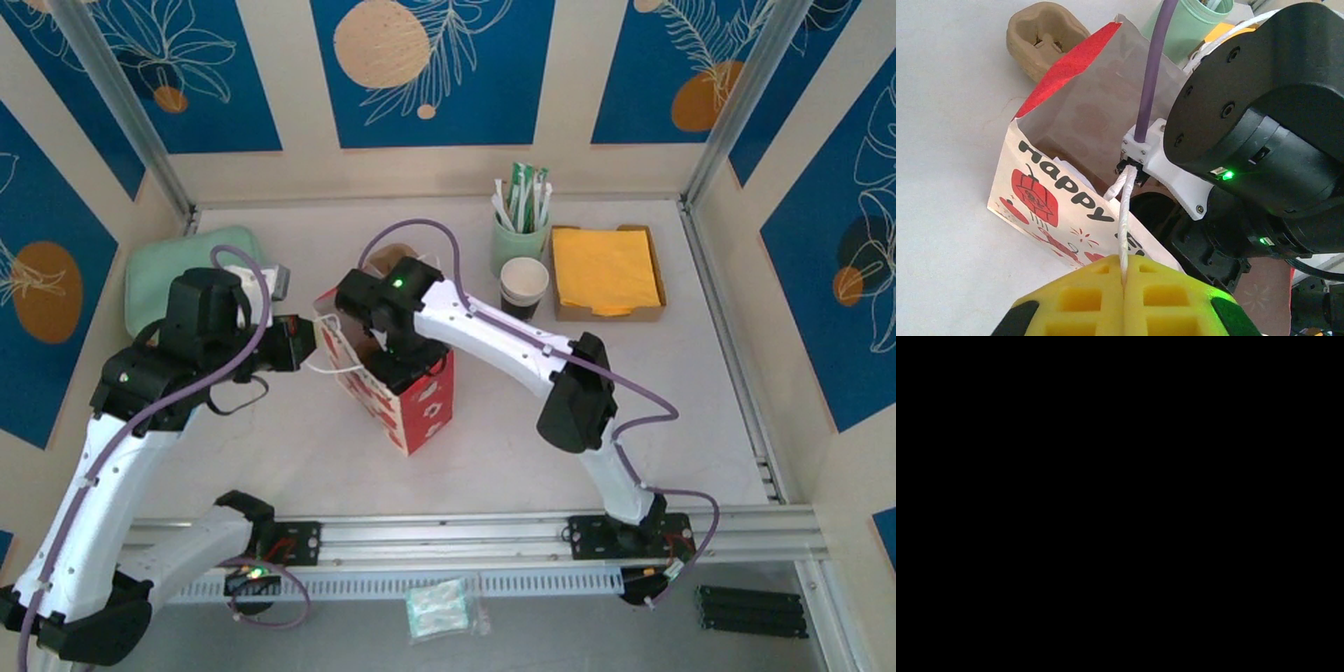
[request] Compute the up-down displacement of the brown cardboard carrier @ (1043, 35) from the gripper's pointing axis in the gripper's frame. Answer in m.
[reply] 0.072 meters up
[request] If we only count the gripper's forward direction, how far is the brown cardboard carrier @ (1043, 35) from the fingertips in m?
[reply] 0.390 meters
[request] Which way should the end effector shift to line up with the brown cardboard carrier @ (1043, 35), left or right?
[reply] Left
